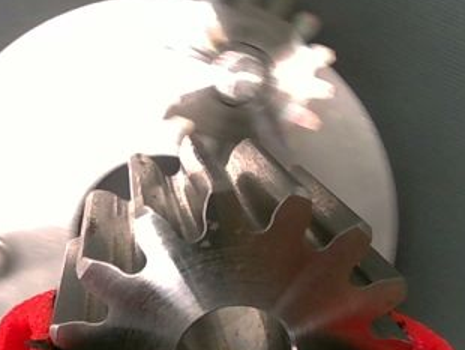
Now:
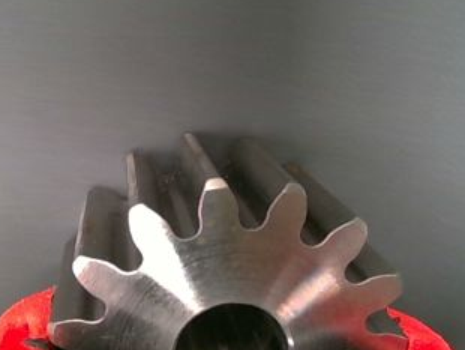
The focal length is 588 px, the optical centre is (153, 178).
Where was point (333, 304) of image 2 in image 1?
moved
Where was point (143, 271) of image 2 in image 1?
moved
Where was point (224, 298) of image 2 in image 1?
moved
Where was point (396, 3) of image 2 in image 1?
out of view
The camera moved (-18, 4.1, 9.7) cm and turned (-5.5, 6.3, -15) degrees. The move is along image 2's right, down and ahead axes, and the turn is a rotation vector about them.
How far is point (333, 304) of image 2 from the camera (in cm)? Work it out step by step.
Match in image 1: it moved, so can't triangulate
Estimated depth ≈ 7.5 cm
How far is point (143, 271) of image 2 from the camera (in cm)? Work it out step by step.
Match in image 1: it moved, so can't triangulate
Estimated depth ≈ 7.4 cm
